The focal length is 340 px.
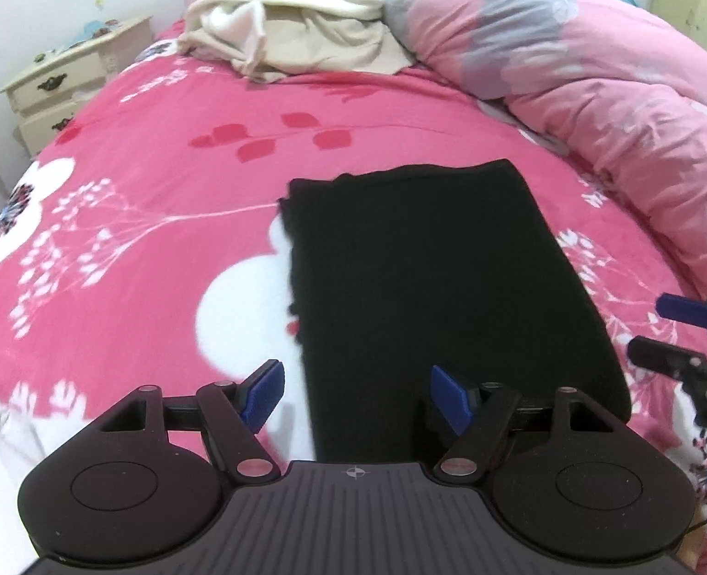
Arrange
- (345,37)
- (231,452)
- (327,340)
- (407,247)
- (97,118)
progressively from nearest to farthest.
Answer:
(231,452)
(327,340)
(407,247)
(97,118)
(345,37)

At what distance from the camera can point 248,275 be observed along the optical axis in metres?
0.261

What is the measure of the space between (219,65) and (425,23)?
386 mm

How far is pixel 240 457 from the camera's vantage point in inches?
2.56

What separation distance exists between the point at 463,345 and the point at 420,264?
70 millimetres

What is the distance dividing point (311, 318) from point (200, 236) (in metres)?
0.133

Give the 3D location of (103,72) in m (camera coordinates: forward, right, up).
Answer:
(0.728, -0.807, 0.689)

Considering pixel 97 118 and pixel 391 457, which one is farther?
pixel 97 118

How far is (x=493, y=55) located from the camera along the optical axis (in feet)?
1.249

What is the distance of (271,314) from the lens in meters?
0.244

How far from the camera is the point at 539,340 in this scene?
22.9 centimetres

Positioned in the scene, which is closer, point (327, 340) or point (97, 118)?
point (327, 340)

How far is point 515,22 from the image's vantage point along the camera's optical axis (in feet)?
1.084

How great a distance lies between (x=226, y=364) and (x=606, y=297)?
338 mm

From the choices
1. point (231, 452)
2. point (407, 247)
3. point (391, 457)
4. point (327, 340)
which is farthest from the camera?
point (407, 247)

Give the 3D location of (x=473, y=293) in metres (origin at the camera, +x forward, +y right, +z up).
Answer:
(0.247, 0.089, -0.004)

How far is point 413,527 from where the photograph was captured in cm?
4.7

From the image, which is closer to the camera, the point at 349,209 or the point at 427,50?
the point at 349,209

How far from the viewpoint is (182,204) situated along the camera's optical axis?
11.90 inches

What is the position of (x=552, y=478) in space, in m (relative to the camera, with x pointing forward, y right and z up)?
(0.052, 0.039, -0.037)

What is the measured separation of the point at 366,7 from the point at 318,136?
36.8cm

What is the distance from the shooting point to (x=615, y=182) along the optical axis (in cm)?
35.4

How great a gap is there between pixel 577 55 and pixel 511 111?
158 mm
